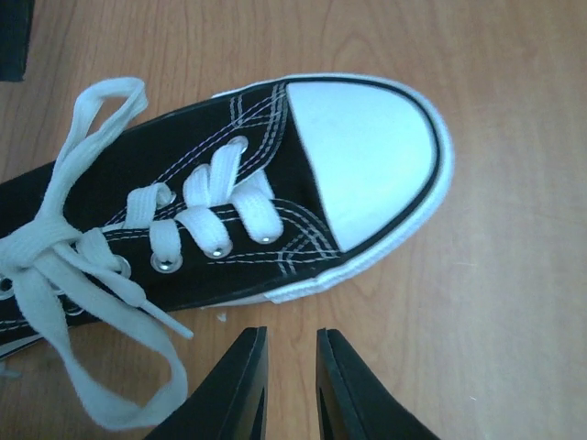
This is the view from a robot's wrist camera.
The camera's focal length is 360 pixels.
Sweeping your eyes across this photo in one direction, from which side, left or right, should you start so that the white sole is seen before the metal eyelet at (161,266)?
right
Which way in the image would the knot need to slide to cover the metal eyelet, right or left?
right
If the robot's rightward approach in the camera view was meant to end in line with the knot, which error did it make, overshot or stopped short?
overshot
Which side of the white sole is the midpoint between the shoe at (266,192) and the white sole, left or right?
left
